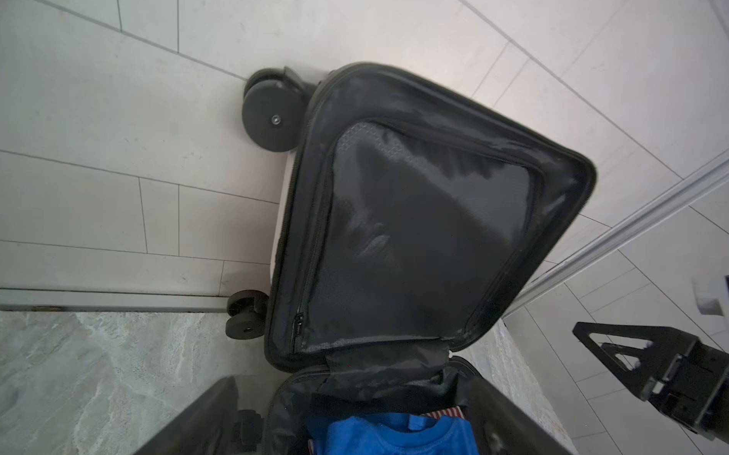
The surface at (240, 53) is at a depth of 234 mm.
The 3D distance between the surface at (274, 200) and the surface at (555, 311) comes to 808 mm.
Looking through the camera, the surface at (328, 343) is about 342 mm away.
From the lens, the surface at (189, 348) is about 354 mm away.
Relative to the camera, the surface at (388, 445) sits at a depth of 327 mm.
